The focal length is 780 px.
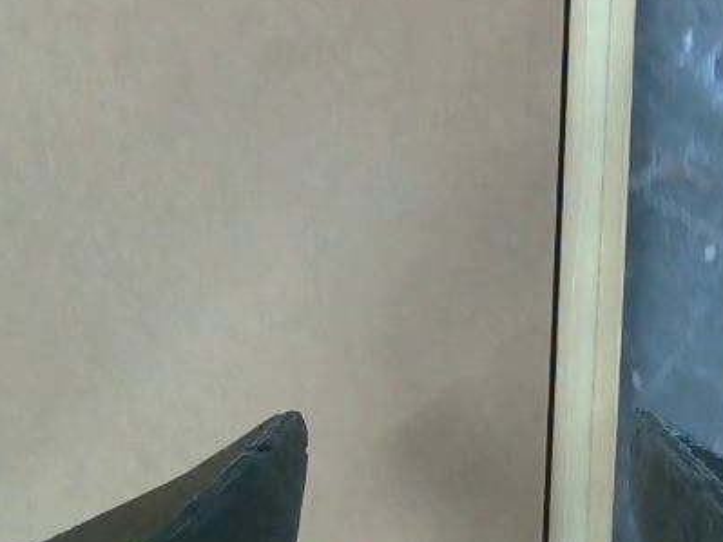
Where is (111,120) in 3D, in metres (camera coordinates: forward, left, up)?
(0.225, 0.066, 0.040)

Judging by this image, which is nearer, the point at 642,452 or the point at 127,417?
the point at 642,452

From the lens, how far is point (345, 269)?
20.8cm

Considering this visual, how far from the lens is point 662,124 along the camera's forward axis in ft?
0.626

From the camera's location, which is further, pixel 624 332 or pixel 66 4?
pixel 66 4

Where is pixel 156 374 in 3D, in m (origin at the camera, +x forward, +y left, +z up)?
(0.220, 0.054, -0.028)

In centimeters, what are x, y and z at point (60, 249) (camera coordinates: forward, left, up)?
(22.7, 8.0, 0.5)

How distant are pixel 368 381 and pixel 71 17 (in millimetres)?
126

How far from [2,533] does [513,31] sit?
0.638ft

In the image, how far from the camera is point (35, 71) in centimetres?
23.0

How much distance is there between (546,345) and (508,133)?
0.178ft

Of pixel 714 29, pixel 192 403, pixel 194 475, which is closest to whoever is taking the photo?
pixel 194 475

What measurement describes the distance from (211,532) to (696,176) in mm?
148

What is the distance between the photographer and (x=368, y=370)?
20.5 cm

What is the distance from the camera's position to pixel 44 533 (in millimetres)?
226

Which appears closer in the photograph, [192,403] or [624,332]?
[624,332]

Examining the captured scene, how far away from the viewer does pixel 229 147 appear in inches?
8.54

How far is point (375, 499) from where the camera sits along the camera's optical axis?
20.4 cm

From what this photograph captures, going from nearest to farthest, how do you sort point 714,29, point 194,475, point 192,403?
point 194,475 < point 714,29 < point 192,403

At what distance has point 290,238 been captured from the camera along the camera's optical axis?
0.695 ft

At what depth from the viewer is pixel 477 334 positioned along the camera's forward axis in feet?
0.650

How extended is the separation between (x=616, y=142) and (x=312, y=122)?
0.078 metres

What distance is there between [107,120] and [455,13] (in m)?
0.097
